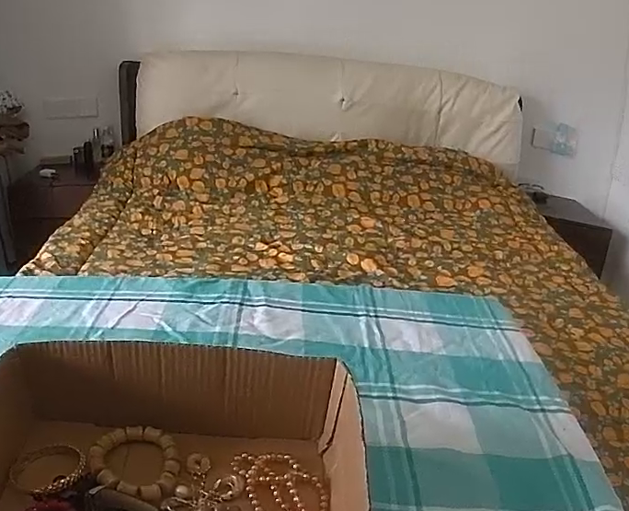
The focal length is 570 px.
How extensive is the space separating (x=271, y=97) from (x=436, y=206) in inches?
30.89

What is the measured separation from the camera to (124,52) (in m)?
2.319

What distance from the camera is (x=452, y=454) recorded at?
500 millimetres

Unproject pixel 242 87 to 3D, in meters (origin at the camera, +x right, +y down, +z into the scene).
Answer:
(-0.266, -0.699, 2.267)

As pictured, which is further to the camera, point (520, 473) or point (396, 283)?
point (396, 283)

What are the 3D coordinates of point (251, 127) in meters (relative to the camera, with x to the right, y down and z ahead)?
(-0.238, -0.530, 2.287)

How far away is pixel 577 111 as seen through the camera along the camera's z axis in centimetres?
253.6

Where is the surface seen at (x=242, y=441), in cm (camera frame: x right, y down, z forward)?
(-6.3, 16.6, 48.4)

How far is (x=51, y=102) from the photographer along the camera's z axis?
237.8 cm

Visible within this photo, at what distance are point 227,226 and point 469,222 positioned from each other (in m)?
0.876

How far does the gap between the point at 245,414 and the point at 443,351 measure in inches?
11.59

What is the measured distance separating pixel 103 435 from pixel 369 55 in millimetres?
2254

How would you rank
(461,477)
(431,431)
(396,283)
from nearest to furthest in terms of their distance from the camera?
(461,477) < (431,431) < (396,283)

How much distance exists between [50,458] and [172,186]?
166.3 cm

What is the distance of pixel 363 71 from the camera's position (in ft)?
7.534

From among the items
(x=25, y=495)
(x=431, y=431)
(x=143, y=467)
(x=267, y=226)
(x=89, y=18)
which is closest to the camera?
(x=25, y=495)

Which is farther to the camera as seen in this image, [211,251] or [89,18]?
[89,18]

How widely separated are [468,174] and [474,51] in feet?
2.042

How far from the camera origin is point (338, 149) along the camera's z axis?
7.376ft

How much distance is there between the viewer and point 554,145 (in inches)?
102.11

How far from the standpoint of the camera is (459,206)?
2129 mm

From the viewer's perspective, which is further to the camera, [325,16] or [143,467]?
[325,16]

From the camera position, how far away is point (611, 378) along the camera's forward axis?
117.7 cm
